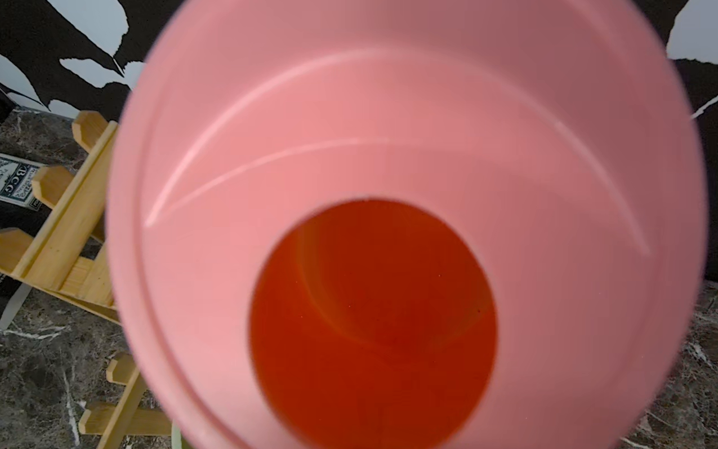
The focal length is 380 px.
**Question:** Would you say the surface at 40,261 is behind the surface at 83,19, depth-wise, from the camera's view? Format: JSON
**Answer:** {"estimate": false}

**Question:** Would you say the surface at 42,25 is behind the surface at 110,96, depth-wise, from the camera's view? Format: JSON
**Answer:** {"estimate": false}

**Question:** Compute the depth of the surface at 53,435 in camera coordinates. Measure in inches. Format: JSON
**Answer:** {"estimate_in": 16.8}

**Question:** Checking: how far is the surface at 63,20 from my camera right now (inches)? Format: JSON
**Answer:** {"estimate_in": 18.0}

**Question:** i need the depth for the surface at 64,356
Measure in inches. Format: JSON
**Answer:** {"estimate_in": 18.3}

